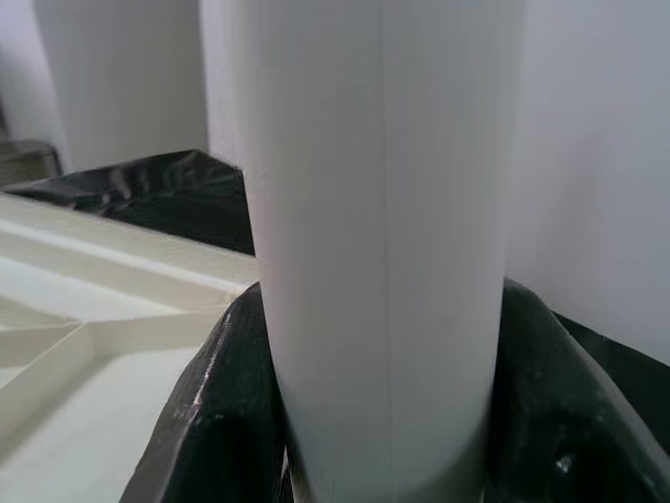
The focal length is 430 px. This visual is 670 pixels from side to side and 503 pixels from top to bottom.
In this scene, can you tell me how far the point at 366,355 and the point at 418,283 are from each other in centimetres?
1.2

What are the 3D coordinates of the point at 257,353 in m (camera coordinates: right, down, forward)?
(-0.012, 0.016, 0.063)

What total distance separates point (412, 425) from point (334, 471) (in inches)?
0.56

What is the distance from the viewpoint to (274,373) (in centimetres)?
6.4

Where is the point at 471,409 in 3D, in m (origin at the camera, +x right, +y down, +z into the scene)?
(0.019, 0.023, 0.060)

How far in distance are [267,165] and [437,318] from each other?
0.030 metres

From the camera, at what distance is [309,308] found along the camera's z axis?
5.6 cm

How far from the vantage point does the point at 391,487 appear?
0.060m

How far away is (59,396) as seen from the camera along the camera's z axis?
25.9 centimetres

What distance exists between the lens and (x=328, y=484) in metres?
0.063

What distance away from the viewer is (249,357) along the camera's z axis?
6.2 cm

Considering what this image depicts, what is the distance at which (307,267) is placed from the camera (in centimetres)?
5.6

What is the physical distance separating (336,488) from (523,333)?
3.6 centimetres

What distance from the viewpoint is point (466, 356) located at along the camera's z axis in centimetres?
5.7

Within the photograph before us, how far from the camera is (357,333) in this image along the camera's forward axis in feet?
0.181

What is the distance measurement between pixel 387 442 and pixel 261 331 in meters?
0.025

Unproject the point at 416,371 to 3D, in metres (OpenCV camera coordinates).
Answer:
(0.010, 0.016, 0.056)
